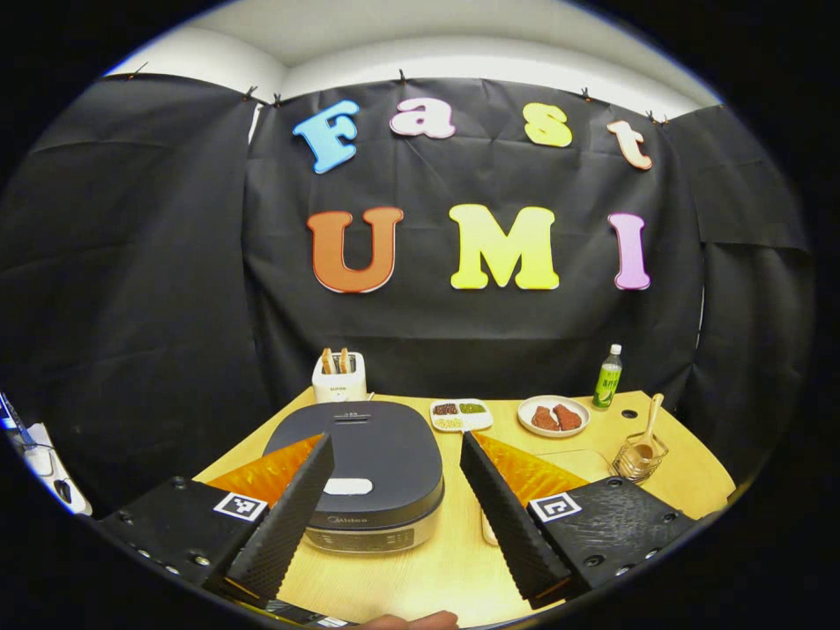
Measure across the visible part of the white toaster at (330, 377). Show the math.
True size ≈ 11.2 cm
Edges: (312, 379), (365, 376)
Apparent size = √((365 − 312)² + (379 − 376)²) = 53 px
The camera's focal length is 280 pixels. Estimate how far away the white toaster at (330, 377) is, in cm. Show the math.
Depth = focal length × true size / apparent size = 280 × 11.2 / 53 = 59.2 cm
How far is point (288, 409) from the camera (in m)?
0.712
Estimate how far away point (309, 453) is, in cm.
11.6
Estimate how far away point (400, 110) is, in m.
0.750
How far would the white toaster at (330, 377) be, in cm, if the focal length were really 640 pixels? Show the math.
Depth = focal length × true size / apparent size = 640 × 11.2 / 53 = 135.2 cm
